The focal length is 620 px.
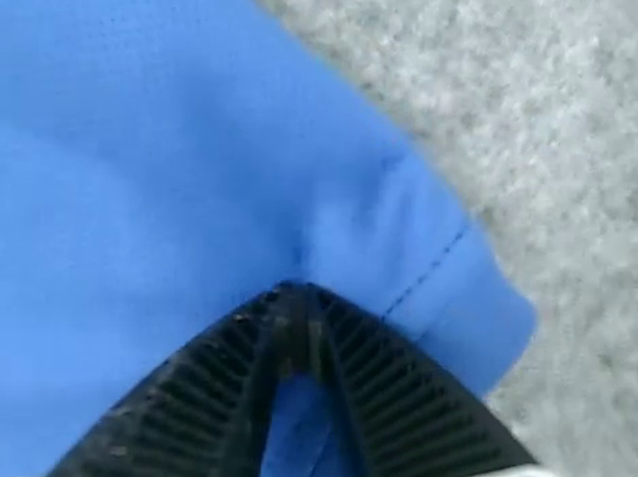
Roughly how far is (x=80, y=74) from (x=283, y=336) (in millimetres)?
59

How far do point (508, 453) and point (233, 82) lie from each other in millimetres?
74

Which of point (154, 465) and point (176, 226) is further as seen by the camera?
point (176, 226)

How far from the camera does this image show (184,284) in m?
0.122

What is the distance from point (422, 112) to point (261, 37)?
0.032 meters

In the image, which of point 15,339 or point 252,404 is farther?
point 15,339

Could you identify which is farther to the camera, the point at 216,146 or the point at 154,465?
the point at 216,146

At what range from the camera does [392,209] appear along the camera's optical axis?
0.381ft

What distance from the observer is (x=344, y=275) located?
4.75 inches

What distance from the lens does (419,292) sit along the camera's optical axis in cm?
12.1

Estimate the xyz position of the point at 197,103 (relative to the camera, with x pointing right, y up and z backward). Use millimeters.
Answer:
(-21, 24, -110)

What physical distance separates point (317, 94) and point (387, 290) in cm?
4.0

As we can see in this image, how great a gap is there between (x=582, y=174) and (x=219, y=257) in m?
0.073

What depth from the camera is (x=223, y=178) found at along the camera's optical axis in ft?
0.380

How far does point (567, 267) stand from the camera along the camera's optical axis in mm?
127

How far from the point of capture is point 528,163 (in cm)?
11.8

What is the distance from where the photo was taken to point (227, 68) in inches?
4.24

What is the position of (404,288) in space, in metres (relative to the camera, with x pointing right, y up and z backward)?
(0.017, -0.010, -0.121)

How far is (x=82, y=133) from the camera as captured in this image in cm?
11.2

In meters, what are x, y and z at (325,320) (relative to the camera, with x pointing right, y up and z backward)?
(0.001, -0.015, -0.115)

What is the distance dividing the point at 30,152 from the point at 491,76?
0.084 metres
